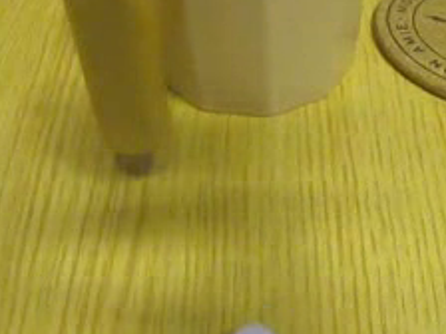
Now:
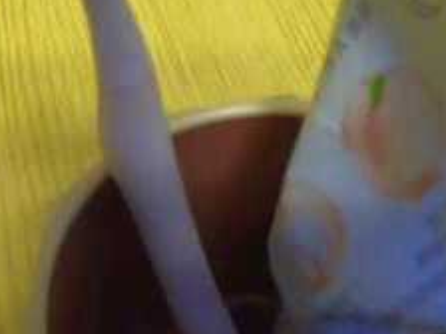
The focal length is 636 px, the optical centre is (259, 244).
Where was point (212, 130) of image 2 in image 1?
out of view
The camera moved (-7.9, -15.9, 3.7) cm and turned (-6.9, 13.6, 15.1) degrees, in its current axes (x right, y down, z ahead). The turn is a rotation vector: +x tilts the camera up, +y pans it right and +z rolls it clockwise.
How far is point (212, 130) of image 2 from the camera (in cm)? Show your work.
Match in image 1: out of view, so can't triangulate
Estimated depth ≈ 11.3 cm
